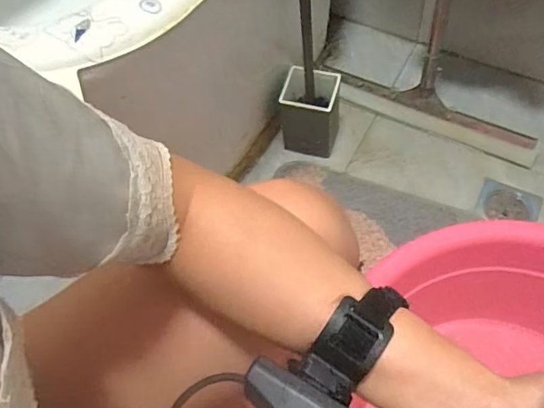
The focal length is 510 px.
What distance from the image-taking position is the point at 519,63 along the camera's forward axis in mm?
982

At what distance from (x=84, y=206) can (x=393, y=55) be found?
0.911 metres

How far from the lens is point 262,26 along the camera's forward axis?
35.77 inches

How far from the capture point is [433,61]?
0.855 meters

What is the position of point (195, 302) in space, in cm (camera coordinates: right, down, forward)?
(-4.9, 6.6, 35.7)

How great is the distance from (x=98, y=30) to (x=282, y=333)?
0.386 meters

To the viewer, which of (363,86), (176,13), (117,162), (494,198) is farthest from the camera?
(363,86)

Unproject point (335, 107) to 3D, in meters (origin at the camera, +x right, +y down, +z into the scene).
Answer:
(0.114, -0.167, 0.881)

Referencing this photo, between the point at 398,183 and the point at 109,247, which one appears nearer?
the point at 109,247

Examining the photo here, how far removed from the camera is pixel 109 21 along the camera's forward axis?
54.4 centimetres

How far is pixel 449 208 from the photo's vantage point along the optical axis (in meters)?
0.858

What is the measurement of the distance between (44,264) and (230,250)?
0.306ft

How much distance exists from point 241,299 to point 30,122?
14.7 cm

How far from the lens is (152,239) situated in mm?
293

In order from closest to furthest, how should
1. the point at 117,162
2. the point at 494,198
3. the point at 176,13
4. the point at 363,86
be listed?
the point at 117,162, the point at 176,13, the point at 494,198, the point at 363,86

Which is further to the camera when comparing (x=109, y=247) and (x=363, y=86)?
(x=363, y=86)

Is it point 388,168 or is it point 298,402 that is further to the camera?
point 388,168

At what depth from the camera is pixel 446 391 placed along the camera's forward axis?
11.16 inches

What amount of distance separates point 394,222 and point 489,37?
1.388 ft

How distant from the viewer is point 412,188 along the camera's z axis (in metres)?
0.890

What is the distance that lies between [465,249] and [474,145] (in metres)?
0.378

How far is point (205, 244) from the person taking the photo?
1.000 feet

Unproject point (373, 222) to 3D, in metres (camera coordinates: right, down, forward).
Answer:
(0.172, 0.032, 0.838)
